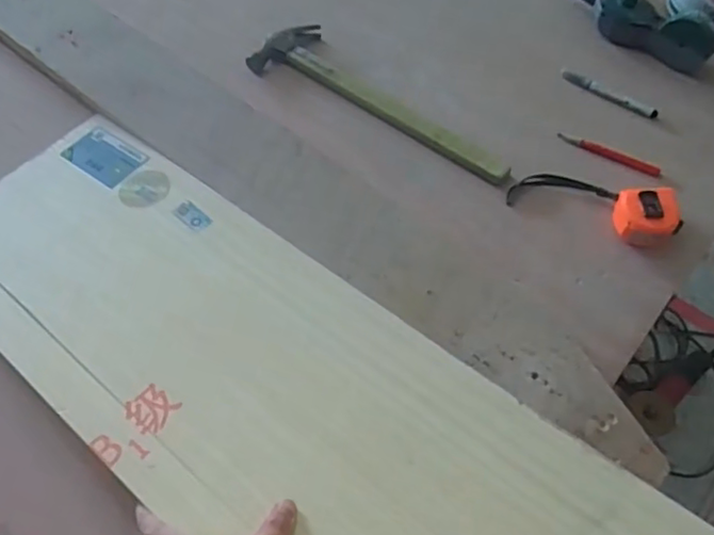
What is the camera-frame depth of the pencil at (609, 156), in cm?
81.4
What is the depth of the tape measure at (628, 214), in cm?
74.6
